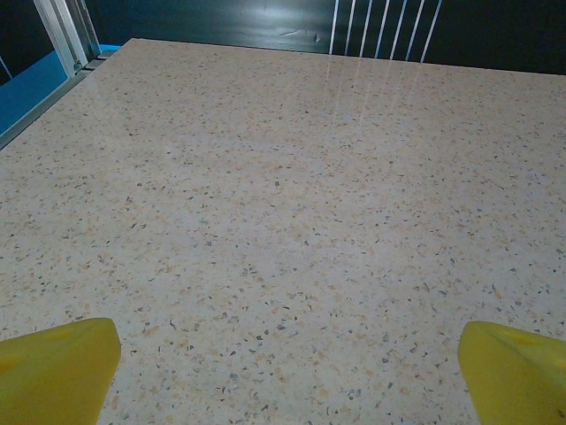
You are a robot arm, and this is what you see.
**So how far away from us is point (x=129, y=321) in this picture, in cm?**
17.7cm

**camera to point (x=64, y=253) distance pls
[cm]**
20.5cm

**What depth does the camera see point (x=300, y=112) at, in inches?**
12.8in

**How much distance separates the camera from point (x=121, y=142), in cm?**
28.3cm

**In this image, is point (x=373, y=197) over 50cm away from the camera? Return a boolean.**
False

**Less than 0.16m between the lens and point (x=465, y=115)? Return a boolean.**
False

